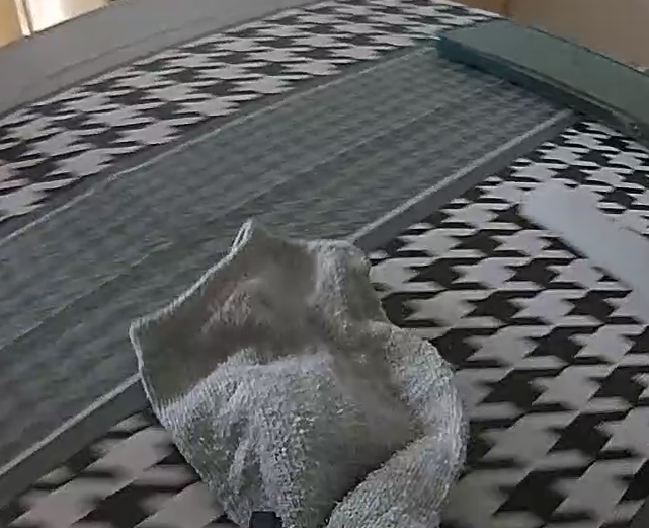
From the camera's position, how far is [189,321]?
0.176 metres

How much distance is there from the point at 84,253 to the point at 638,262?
20.4 cm

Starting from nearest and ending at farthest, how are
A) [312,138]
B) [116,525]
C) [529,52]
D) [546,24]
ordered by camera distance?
1. [116,525]
2. [312,138]
3. [529,52]
4. [546,24]

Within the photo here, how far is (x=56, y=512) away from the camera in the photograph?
0.450ft

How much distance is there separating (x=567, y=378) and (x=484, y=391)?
2.7 cm

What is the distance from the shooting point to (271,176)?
0.833 feet

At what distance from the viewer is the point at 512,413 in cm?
15.9

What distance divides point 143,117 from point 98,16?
0.246 meters

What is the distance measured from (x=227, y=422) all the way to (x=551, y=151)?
202 mm

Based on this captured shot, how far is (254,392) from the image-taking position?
14.8cm

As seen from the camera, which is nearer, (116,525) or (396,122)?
(116,525)

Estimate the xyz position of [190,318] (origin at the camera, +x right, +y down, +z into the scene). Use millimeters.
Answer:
(-38, 15, 177)

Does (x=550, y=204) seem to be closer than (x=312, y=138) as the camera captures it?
Yes

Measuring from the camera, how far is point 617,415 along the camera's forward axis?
0.158m

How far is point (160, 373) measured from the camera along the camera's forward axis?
167 mm

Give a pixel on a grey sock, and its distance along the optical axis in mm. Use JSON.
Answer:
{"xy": [305, 383], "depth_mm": 149}

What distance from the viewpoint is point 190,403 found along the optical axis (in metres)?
0.156

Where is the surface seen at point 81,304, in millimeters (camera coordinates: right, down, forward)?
(-81, 12, 198)
